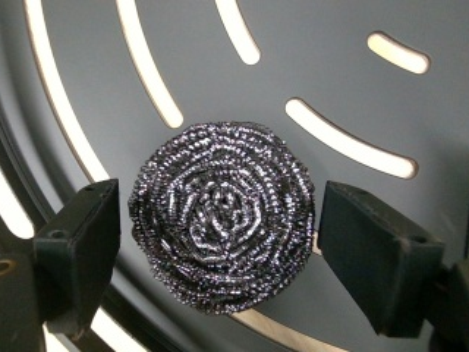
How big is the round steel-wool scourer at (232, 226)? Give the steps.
Real size ≈ 5.1 cm
Endpoints: (182, 132), (270, 296)
Size in pixels = √((270 - 182)² + (296 - 132)²) = 186 px
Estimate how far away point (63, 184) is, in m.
0.14
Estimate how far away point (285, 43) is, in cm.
13.0
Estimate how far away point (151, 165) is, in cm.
8.3
